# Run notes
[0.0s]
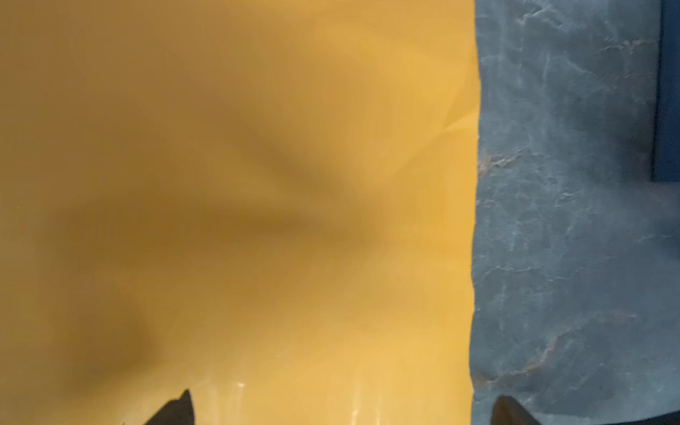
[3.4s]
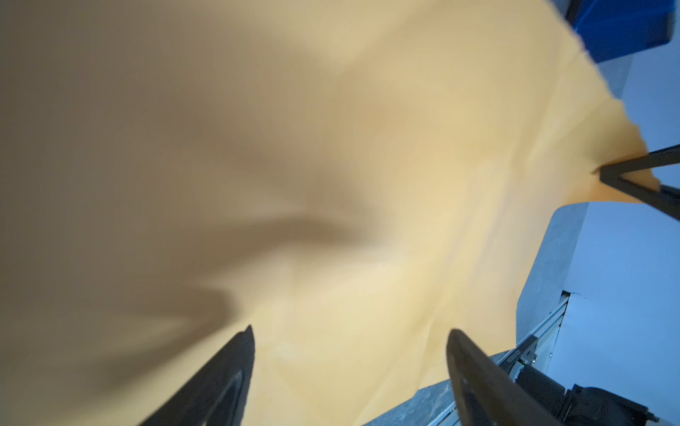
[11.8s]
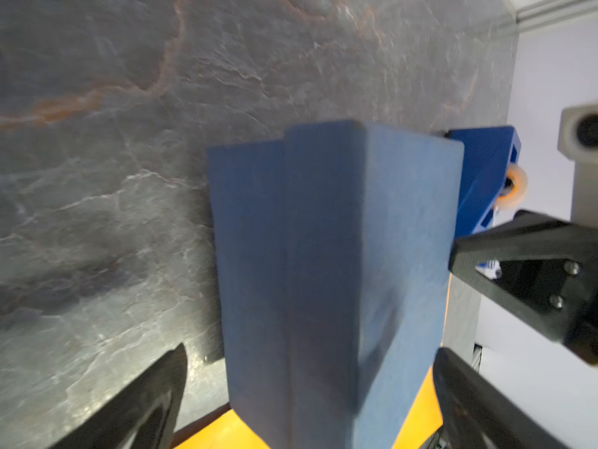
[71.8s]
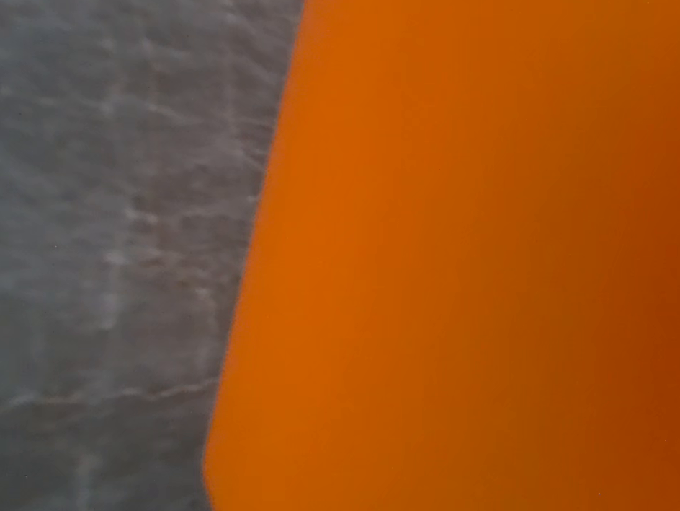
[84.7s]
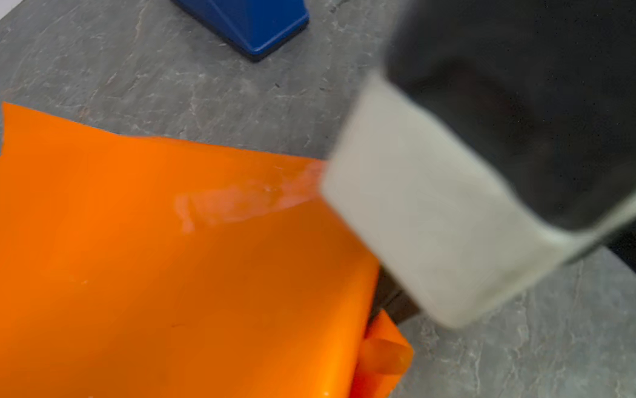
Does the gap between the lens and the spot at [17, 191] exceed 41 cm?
no

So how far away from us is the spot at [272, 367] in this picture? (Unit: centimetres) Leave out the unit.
12.8

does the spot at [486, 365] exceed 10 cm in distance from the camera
yes

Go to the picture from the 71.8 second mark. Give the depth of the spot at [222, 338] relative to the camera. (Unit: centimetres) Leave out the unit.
8.1

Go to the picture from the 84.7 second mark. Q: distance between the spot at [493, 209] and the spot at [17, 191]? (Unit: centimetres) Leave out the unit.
21.3

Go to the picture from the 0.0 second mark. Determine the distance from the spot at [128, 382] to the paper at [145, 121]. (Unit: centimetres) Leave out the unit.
7.3

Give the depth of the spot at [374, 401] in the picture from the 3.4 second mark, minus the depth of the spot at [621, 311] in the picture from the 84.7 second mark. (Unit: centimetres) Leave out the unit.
-4.8

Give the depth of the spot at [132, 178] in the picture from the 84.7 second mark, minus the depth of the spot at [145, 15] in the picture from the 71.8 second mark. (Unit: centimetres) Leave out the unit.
10.9

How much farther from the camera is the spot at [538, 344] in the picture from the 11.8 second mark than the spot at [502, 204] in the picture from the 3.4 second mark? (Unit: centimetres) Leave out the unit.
37.5

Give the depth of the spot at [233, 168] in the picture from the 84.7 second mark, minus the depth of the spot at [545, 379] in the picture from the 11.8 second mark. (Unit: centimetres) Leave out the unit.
-41.3

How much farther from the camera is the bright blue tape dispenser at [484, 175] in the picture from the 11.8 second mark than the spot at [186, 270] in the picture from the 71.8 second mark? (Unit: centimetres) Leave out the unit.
19.4

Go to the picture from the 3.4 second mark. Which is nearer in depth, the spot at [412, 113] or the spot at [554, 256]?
spot at [412, 113]

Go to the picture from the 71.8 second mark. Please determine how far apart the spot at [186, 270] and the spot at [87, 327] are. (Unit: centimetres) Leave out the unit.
1.3

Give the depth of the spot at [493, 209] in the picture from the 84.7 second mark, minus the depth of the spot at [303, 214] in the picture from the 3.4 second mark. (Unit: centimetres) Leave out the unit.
-6.2

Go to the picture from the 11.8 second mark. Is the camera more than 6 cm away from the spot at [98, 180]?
yes

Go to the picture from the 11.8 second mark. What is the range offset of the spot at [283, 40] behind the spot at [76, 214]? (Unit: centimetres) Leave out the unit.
4.5

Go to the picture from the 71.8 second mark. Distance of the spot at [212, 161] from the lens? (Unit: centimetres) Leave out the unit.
7.8

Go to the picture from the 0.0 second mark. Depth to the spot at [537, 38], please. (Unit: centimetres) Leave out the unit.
19.0

